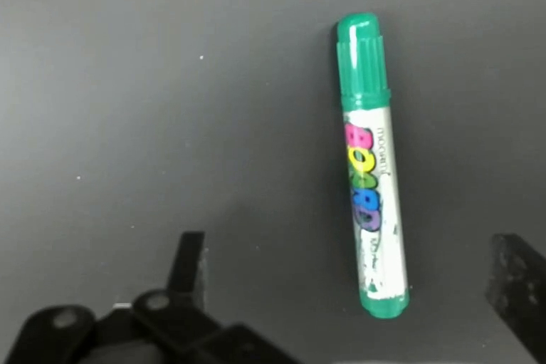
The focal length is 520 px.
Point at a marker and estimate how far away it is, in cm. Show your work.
Position in the image: (380, 268)
Endpoints: (357, 13), (387, 318)
Size in the image = sqrt((387 - 357)^2 + (318 - 13)^2) = 306 px
Actual size: about 11.8 cm
Distance = focal length * actual size / size in the image = 520 * 11.8 / 306 = 20.1 cm
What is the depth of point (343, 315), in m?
0.23
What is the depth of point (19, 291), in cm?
23.0
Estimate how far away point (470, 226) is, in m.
0.22
